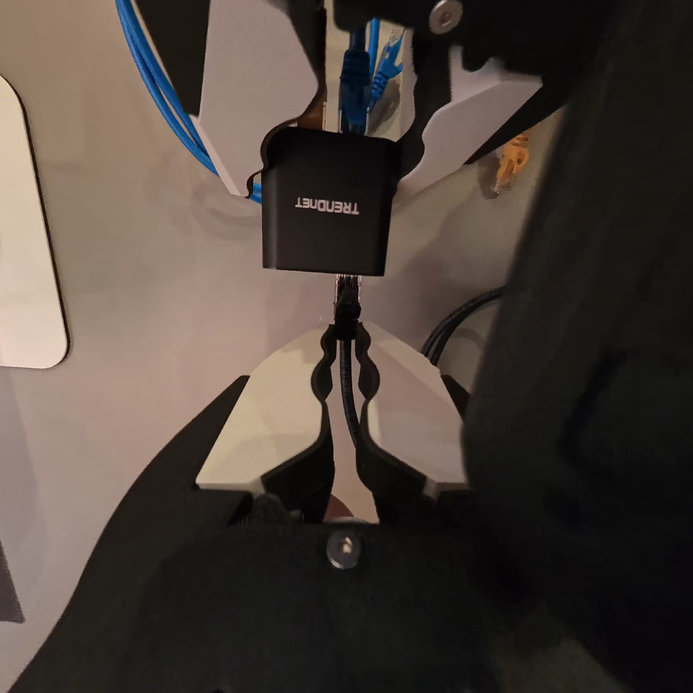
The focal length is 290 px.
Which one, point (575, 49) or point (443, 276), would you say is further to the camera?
point (443, 276)

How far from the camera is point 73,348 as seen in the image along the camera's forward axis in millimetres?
259

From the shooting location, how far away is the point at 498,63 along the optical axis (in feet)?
0.24

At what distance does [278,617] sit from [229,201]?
247 millimetres

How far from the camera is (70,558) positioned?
321 millimetres

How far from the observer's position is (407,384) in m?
0.09

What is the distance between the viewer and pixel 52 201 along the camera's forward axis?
0.23 metres

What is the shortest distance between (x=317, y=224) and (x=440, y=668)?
0.391ft

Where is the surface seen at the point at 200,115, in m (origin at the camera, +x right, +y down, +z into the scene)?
(-0.040, -0.064, 0.080)

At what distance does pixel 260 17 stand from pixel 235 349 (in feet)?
0.72

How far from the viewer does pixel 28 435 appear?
0.932 feet

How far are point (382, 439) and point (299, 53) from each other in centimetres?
8.9

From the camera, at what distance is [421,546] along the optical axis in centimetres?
4.9

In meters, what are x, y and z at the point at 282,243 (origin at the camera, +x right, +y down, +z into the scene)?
(-0.025, -0.040, 0.113)

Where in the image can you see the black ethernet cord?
[347,378]

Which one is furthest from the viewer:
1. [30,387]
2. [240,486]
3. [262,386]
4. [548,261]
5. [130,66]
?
[30,387]

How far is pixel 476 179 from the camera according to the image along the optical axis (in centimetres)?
20.9

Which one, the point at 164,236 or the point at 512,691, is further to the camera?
the point at 164,236
